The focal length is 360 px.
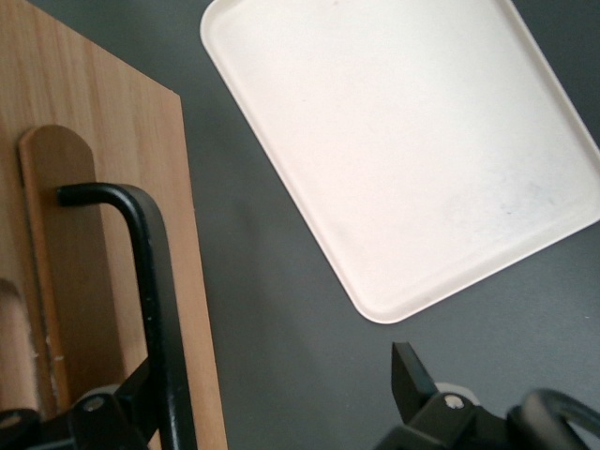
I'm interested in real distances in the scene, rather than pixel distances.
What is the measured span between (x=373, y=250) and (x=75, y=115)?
292mm

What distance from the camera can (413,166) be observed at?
366 mm

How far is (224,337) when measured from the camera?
16.35 inches

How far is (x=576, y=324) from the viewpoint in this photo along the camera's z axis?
1.169ft

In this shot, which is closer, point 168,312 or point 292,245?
point 168,312

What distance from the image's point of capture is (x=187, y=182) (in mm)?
264

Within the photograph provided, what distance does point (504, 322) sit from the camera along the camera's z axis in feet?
1.20

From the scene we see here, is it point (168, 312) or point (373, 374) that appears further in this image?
point (373, 374)

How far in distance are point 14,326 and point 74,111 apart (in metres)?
0.09

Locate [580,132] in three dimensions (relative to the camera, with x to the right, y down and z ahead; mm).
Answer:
(263, -88, 340)

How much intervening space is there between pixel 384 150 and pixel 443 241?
111mm

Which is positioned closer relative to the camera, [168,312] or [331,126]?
[168,312]

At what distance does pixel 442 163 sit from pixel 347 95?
0.12m

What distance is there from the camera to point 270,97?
0.38 meters

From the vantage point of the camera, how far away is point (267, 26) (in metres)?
0.38

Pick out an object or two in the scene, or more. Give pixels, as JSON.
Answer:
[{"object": "black wire handle", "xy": [155, 281]}]

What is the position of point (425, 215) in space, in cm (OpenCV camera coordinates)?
(12.3, -1.0, 36.9)

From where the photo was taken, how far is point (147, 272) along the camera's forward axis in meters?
0.12
